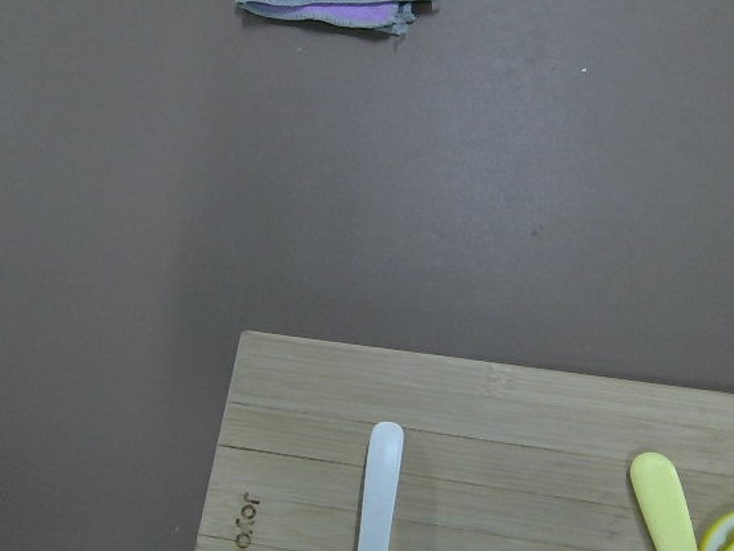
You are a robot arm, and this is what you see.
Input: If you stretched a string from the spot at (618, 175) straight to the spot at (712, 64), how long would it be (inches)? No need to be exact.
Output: About 4 in.
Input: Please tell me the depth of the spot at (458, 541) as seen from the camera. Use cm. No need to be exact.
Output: Its depth is about 30 cm.
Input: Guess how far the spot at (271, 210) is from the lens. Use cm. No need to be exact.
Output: About 39 cm.
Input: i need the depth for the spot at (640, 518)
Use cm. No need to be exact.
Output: That's 30 cm.
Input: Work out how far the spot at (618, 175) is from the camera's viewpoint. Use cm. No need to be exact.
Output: I'd estimate 38 cm.
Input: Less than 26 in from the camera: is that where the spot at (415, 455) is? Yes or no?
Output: Yes.
